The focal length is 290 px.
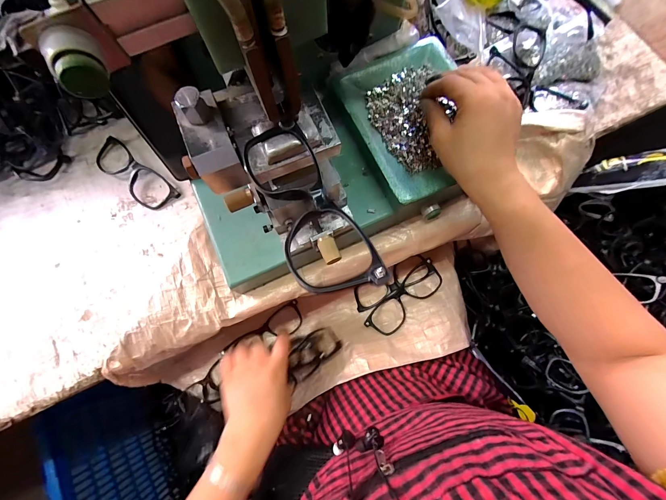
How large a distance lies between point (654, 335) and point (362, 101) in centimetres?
37.4

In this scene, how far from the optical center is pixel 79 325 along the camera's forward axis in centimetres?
38.0

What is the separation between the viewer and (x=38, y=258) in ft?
1.322

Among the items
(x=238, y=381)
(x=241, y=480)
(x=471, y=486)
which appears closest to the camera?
(x=471, y=486)

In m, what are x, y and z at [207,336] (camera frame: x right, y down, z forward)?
(-0.158, 0.109, 0.372)

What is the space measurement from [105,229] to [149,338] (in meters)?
0.174

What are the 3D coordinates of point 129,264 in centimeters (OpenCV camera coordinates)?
(-27.3, 2.0, 39.6)

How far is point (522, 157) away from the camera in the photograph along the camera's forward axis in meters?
0.416

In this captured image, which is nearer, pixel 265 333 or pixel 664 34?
pixel 265 333

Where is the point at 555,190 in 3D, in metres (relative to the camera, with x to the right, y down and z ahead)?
(0.317, -0.085, 0.418)

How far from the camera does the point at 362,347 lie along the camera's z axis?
1.491 feet

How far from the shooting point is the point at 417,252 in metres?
0.388

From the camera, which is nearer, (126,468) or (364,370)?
(364,370)

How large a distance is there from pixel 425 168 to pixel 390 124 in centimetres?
7.0

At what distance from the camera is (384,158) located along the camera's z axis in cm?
34.0

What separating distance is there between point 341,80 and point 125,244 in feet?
1.185

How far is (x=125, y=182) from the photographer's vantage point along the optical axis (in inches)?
16.77

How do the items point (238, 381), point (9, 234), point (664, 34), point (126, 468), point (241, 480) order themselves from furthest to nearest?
point (126, 468), point (664, 34), point (9, 234), point (238, 381), point (241, 480)

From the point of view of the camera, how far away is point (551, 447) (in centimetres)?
22.4

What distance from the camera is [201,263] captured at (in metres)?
0.378

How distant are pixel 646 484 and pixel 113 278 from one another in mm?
539

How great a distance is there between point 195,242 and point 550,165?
1.634 feet

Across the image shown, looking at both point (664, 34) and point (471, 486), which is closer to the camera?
point (471, 486)
